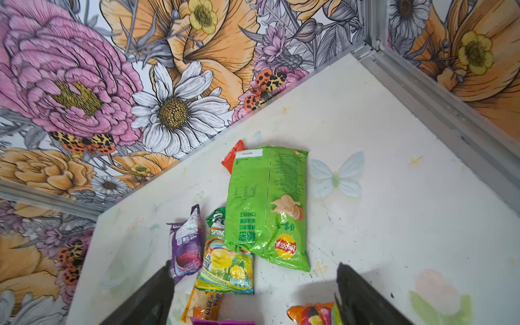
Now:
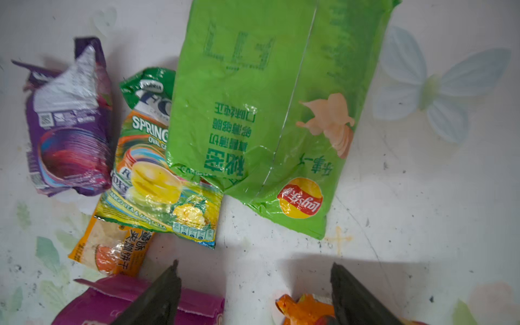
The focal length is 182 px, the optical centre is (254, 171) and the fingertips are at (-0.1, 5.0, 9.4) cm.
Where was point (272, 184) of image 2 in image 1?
[269, 240]
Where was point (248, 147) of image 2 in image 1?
[255, 227]
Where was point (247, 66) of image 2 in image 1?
[249, 196]
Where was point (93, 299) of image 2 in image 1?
out of view
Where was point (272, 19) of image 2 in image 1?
[255, 179]
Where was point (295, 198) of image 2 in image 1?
[282, 246]
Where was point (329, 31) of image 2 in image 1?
[275, 175]
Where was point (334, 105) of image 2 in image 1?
[285, 199]
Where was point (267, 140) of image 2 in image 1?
[262, 221]
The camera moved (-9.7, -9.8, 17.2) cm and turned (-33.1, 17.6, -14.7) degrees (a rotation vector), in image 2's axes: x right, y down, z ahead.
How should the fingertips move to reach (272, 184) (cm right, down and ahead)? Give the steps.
Same point in image 1: (269, 240)
Lens distortion: small
Corrected for the turn = (269, 240) rotated by (33.1, -17.6, 14.7) degrees = (208, 126)
Disparity in x = 208 - 272 = -64 px
Pixels from centre = 208 - 254 = -46 px
Depth = (focal length * move right - pixels from centre * move ahead) / disparity = (182 * (-9.7) - (-46) * 17.2) / (-64) = (-1765.4 - (-791.2)) / (-64) = -974.2 / (-64) = 15.2 cm
Right of the camera = (x - centre x) * depth / focal length = (272 - 254) * 15.2 / 182 = 1.5 cm
Down from the camera = (y - centre y) * depth / focal length = (184 - 171) * 15.2 / 182 = 1.1 cm
From the fingertips = (right, down, depth) - fingertips = (1.5, 1.1, 15.2) - (-0.1, 5.0, 9.4) = (1.6, -3.9, 5.8) cm
Between the fingers? no
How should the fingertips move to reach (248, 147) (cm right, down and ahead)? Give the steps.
Same point in image 1: (255, 227)
Lens distortion: small
Corrected for the turn = (255, 227) rotated by (33.1, -17.6, 14.7) degrees = (195, 110)
Disparity in x = 195 - 248 = -53 px
Pixels from centre = 195 - 254 = -59 px
Depth = (focal length * move right - pixels from centre * move ahead) / disparity = (182 * (-9.7) - (-59) * 17.2) / (-53) = (-1765.4 - (-1014.8)) / (-53) = -750.6 / (-53) = 14.2 cm
Right of the camera = (x - centre x) * depth / focal length = (248 - 254) * 14.2 / 182 = -0.5 cm
Down from the camera = (y - centre y) * depth / focal length = (147 - 171) * 14.2 / 182 = -1.9 cm
From the fingertips = (right, down, depth) - fingertips = (-0.5, -1.9, 14.2) - (-0.1, 5.0, 9.4) = (-0.4, -6.9, 4.8) cm
Between the fingers? no
